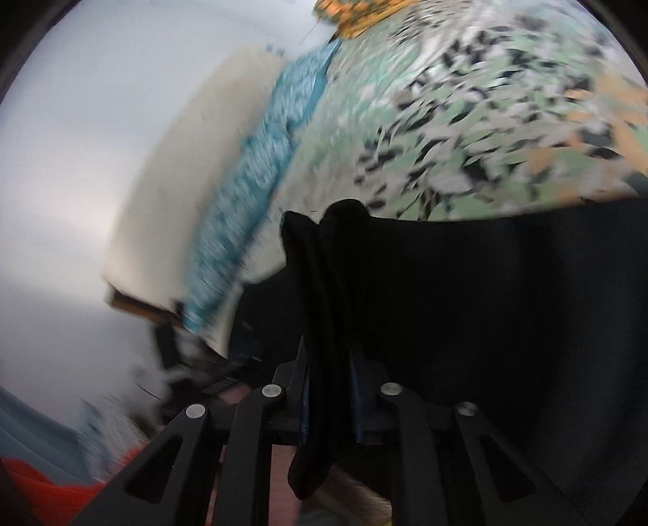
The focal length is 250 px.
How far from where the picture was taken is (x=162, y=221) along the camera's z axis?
0.814 m

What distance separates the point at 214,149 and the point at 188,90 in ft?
1.459

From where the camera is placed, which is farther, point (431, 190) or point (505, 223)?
point (431, 190)

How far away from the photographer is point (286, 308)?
30.9 centimetres

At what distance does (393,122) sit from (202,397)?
1.425 ft

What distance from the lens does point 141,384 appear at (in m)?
0.905

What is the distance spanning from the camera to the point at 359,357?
9.2cm

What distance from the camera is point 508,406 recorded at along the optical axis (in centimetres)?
9.8

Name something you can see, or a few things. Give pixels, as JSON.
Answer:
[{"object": "black pants", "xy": [324, 291]}]

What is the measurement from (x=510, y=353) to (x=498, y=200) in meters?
0.113

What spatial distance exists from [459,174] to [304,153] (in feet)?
1.742

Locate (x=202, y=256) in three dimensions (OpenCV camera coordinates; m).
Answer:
(-0.406, -0.070, 0.732)

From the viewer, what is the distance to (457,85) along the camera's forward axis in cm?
22.3

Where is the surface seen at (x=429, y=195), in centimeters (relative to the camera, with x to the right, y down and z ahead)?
(9.8, -8.0, 21.8)

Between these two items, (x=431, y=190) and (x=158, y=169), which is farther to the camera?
(x=158, y=169)

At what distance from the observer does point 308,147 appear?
0.616 metres

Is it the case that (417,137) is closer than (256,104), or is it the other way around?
(417,137)

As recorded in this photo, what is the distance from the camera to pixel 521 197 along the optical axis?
13.3 centimetres
